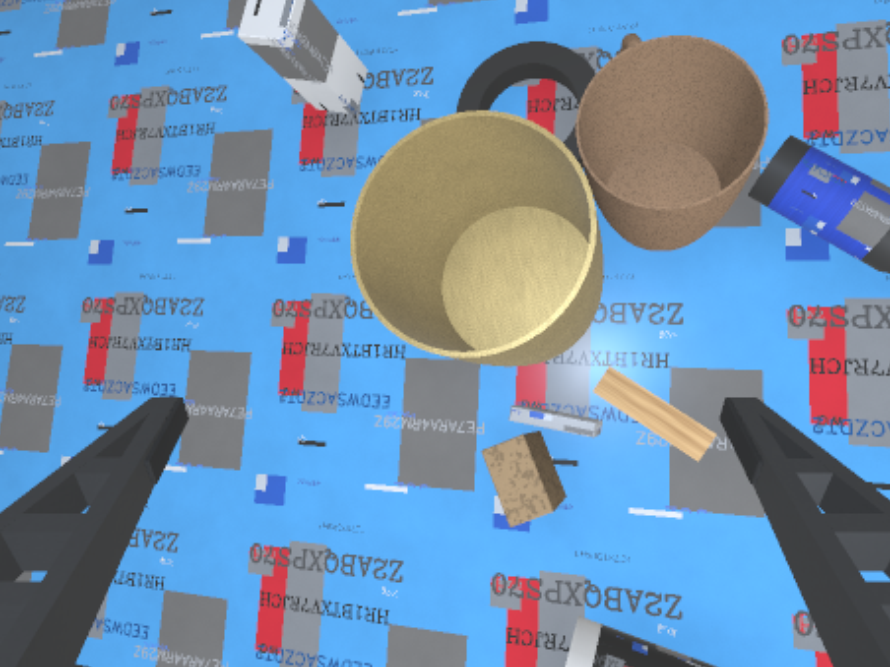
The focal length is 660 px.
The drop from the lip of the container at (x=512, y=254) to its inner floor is 15.2 centimeters.
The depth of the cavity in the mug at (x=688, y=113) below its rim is 12.9 centimeters.
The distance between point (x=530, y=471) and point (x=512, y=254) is 17.0 centimeters.
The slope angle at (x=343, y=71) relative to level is 90 deg.
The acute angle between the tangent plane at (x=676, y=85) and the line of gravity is 2 deg.
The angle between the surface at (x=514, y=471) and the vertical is 90 deg.
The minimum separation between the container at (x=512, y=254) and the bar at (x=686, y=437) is 2.8 centimeters.
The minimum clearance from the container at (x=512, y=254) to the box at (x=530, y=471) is 4.3 centimeters.
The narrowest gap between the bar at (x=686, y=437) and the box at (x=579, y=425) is 1.3 centimeters.
